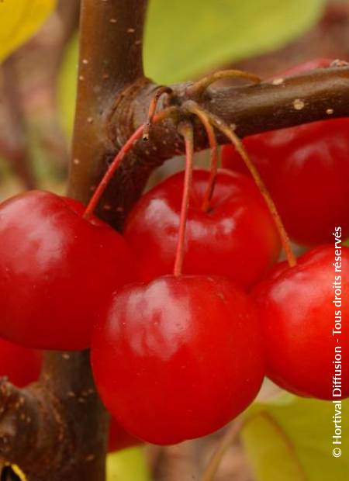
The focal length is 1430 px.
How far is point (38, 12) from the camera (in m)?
0.27
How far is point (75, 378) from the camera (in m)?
0.27
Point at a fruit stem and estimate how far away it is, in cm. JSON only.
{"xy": [253, 173], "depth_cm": 23.0}
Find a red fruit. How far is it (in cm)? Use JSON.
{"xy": [177, 356], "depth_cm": 21.8}
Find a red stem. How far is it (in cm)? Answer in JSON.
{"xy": [186, 193], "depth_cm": 22.4}
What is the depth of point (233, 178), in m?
0.25
